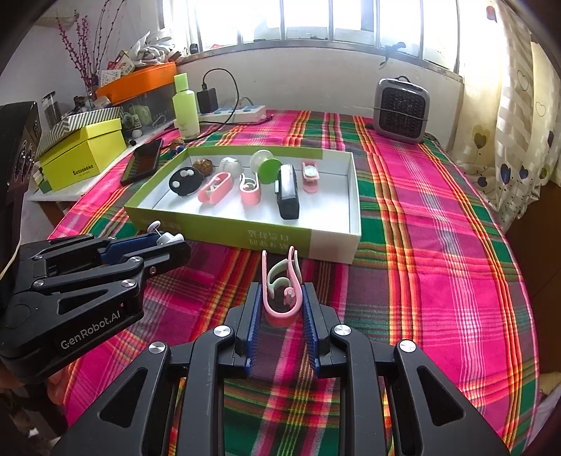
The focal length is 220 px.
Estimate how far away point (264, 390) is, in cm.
11.3
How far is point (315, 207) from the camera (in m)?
0.230
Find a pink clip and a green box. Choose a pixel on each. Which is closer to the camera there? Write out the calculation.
Pink clip: pixel (221, 184), depth ≈ 24.0 cm
Green box: pixel (326, 232), depth ≈ 15.6 cm
Depths: 15.6 < 24.0
Closer: green box
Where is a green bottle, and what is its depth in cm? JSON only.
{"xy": [184, 100], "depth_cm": 35.9}
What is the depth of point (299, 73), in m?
0.509
